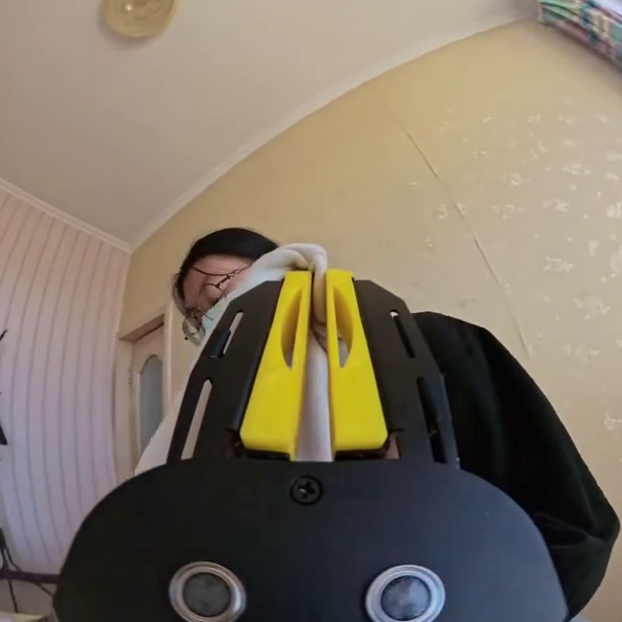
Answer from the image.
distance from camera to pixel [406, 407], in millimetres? approximately 71 millimetres
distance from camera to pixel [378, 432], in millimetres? approximately 67 millimetres
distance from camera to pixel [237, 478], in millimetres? approximately 53 millimetres
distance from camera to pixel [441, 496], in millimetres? approximately 48 millimetres
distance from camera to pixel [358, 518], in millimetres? approximately 46 millimetres
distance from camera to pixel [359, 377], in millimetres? approximately 78 millimetres
